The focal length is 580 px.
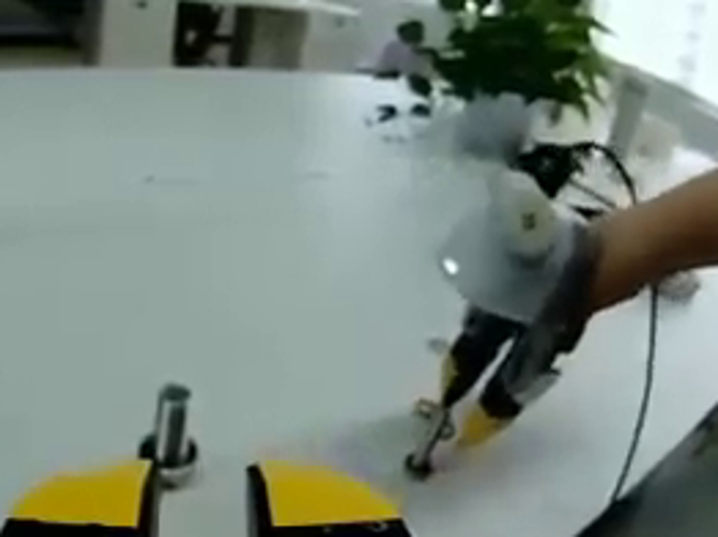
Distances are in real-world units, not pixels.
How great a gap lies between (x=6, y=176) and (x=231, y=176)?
0.29 m

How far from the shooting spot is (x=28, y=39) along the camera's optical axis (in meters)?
4.06

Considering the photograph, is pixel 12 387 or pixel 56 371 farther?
pixel 56 371

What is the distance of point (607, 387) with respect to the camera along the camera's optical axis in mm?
532

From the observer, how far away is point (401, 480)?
38.2 centimetres

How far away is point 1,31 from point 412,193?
15.565 feet

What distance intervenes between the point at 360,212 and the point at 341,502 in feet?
2.16

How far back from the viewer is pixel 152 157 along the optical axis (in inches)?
29.41

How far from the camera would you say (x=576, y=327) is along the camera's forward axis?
35.4 cm

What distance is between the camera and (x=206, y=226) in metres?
0.62

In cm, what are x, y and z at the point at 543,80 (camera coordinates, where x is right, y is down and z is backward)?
(36.4, -33.2, -101.6)

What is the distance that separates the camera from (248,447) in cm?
37.3

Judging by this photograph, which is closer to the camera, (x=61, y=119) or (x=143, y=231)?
(x=143, y=231)

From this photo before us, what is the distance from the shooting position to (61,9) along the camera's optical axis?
13.475 feet

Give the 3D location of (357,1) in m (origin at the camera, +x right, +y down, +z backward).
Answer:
(0.076, -2.090, -4.282)

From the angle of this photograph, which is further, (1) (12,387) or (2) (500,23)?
(2) (500,23)

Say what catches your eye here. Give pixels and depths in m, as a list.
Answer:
- stud [171,428]: 0.312 m
- potted plant [511,50]: 0.995 m

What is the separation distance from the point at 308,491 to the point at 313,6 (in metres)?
3.67
